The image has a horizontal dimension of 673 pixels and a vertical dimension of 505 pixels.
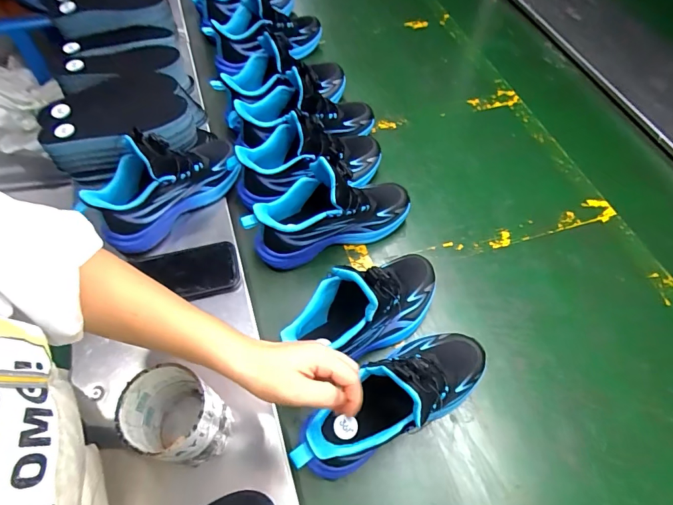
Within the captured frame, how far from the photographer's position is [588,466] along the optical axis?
490 mm

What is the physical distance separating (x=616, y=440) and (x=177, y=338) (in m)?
0.524

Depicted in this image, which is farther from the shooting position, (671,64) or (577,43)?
(577,43)

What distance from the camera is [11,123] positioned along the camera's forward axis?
3.420 ft

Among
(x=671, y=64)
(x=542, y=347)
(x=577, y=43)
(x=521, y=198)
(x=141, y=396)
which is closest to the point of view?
(x=141, y=396)

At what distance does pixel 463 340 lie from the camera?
0.513 metres

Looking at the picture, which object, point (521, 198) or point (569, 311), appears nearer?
point (569, 311)

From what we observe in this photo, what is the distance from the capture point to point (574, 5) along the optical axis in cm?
93.8

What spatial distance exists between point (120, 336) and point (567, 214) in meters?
0.661

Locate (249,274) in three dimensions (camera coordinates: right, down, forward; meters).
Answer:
(-0.128, 0.033, 0.609)

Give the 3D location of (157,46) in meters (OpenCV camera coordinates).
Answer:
(-0.316, -0.364, 0.729)

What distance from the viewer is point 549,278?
1.999 ft

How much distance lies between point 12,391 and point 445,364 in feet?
1.349

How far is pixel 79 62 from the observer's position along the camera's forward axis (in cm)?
71.3

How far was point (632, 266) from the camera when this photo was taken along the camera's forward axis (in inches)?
24.55

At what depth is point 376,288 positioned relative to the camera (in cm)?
44.3

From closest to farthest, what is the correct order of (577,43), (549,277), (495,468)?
(495,468)
(549,277)
(577,43)

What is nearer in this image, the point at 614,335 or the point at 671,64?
the point at 614,335

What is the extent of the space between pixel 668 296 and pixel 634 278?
4.9 centimetres

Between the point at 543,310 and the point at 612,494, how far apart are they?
0.226m

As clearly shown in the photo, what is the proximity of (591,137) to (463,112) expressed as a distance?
0.275 meters

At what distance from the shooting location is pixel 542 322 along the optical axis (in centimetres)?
57.3

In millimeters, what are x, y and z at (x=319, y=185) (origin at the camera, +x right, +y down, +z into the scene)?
(-25, -98, 597)
